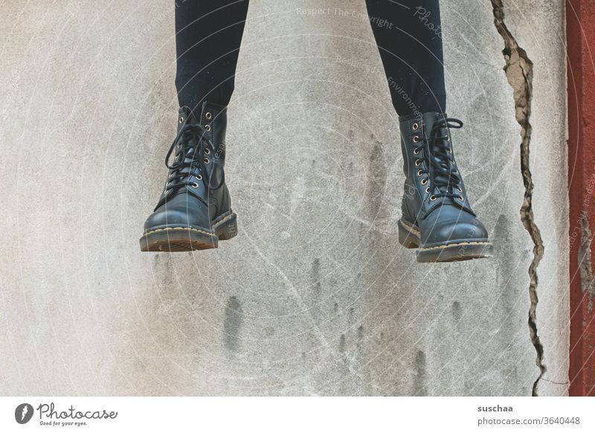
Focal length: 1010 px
- Between the black leather boot near (436, 194) and the boot sole near (190, 236), what's the distance (m)?
- 0.34 m
- What's the distance from my viewpoint to the right boot near (193, 188) (m)?
- 1.35 m
- distance from camera to the spot at pixel (59, 227) (m)?
- 1.55 m
- From where this photo was taken, how far away is the black leather boot near (436, 194) (m)?
- 1.36 m
- Am I right that the spot at pixel (301, 205) is closer to the camera than the boot sole near (190, 236), or not? (yes/no)
- No
- Depth to the spot at pixel (387, 178), please. Measure in m.
- 1.57 m
- What distance is the spot at pixel (125, 339) from the camera at (m)?
- 1.54 m
- Distance of the right boot near (193, 188) relative to the spot at pixel (59, 227) (m)?
- 0.31 m
